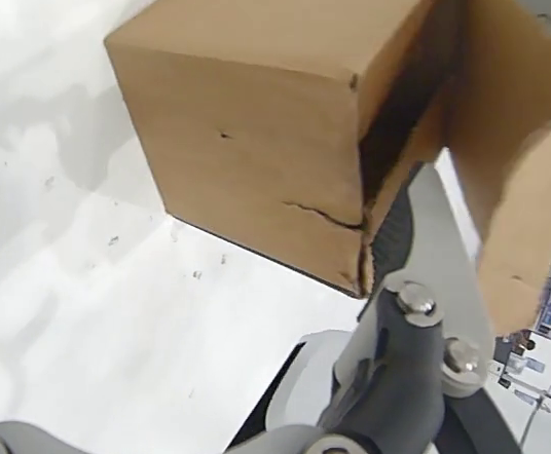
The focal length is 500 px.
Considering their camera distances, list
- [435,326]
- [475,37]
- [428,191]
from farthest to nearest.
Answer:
[475,37] > [428,191] > [435,326]

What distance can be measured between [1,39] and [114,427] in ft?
0.574

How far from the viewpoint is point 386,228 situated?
0.115 m

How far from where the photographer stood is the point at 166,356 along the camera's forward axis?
0.237m

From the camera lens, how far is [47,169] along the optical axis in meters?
0.137

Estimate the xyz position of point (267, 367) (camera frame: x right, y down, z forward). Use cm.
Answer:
(-0.7, 9.3, 35.5)

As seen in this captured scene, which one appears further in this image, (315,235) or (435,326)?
(315,235)

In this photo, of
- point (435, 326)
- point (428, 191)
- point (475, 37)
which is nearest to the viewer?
point (435, 326)

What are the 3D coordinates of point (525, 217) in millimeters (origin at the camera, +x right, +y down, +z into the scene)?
(60, -3, 136)

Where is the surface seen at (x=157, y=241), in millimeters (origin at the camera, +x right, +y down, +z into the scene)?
(-47, 7, 200)

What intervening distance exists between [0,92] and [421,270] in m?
0.107

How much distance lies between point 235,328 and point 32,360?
144mm

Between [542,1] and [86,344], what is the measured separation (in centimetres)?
23.1

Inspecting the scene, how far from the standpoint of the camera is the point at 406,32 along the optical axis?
0.411 ft

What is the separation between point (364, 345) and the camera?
0.290ft

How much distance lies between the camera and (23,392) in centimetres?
16.2

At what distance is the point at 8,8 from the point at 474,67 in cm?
13.1

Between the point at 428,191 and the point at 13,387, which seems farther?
the point at 13,387

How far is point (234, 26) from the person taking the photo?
127mm

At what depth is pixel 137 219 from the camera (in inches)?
7.22

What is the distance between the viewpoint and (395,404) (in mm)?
75

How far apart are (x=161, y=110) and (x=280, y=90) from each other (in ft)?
0.156

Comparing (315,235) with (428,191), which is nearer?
(428,191)
